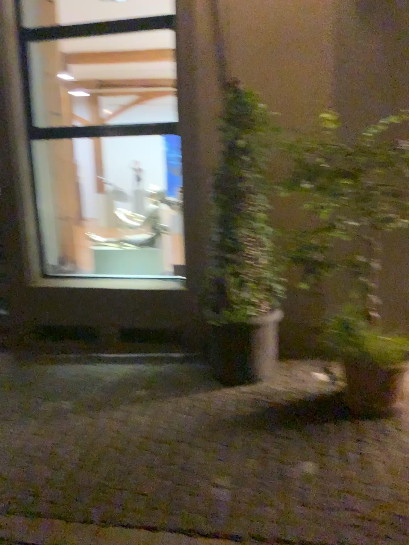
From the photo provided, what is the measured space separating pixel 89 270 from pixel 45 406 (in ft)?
5.13

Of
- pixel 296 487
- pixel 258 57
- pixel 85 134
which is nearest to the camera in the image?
pixel 296 487

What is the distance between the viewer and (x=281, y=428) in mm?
2795

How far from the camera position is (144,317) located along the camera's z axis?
4.16 meters

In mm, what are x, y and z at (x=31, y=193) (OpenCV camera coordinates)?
(-1571, -667, 4156)

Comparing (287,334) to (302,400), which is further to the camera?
(287,334)

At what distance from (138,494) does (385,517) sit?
1189mm

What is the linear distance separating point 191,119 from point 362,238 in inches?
63.6

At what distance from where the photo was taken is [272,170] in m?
3.43

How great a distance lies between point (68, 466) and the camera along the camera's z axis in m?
2.57

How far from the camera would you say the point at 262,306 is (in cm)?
327

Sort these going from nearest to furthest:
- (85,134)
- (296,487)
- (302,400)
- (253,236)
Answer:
(296,487)
(302,400)
(253,236)
(85,134)

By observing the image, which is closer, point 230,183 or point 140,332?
point 230,183

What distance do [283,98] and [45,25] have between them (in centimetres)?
225

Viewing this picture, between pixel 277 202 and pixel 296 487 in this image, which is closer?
pixel 296 487

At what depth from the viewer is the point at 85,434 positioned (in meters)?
2.88

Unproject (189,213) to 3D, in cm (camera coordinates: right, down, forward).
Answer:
(-11, -44, 369)

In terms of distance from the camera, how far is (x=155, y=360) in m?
3.89

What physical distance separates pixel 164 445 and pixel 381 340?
1.46 m

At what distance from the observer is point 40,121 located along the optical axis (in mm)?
4039

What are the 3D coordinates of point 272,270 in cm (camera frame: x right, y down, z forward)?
(49, 3, 319)

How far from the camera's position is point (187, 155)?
3.64 meters

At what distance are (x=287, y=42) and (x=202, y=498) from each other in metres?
3.16
